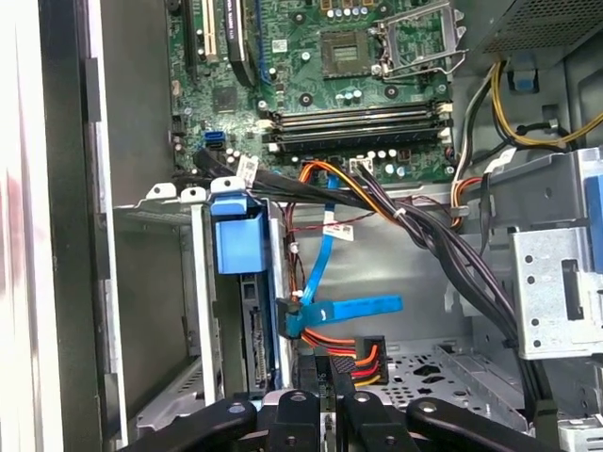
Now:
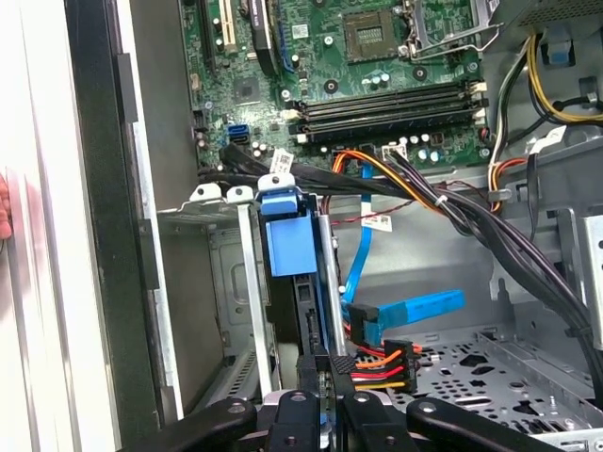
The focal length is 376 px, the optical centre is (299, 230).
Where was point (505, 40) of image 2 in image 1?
[472, 65]
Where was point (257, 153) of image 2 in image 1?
[231, 159]
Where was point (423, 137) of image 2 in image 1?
[390, 152]
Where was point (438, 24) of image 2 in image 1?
[411, 46]
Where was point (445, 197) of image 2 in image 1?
[403, 210]
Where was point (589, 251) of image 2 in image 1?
[517, 265]
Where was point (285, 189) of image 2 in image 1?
[236, 192]
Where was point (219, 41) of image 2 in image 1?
[200, 51]
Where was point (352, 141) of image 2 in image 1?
[324, 153]
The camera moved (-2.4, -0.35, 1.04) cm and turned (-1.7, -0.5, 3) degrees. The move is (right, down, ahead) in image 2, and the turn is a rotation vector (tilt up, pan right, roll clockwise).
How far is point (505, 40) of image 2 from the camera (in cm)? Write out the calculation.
In image 1: (472, 65)
Lens distortion: small
Corrected for the turn = (472, 65) rotated by (1.7, 0.5, -3) degrees = (469, 42)
Shift in x = 469 - 505 = -36 px
Pixels from centre = 469 - 299 = 170 px
Depth = (focal length · move right - pixels from centre · move ahead) / shift = (376 · (-2.4) - 170 · 1.04) / (-36) = (-902.4 - 176.8) / (-36) = -1079.2 / (-36) = 30.0 cm
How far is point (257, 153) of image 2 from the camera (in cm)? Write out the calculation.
In image 1: (231, 159)
Lens distortion: small
Corrected for the turn = (231, 159) rotated by (1.7, 0.5, -3) degrees = (230, 151)
Shift in x = 230 - 257 = -27 px
Pixels from centre = 230 - 299 = -69 px
Depth = (focal length · move right - pixels from centre · move ahead) / shift = (376 · (-2.4) - (-69) · 1.04) / (-27) = (-902.4 - (-71.76)) / (-27) = -830.64 / (-27) = 30.8 cm
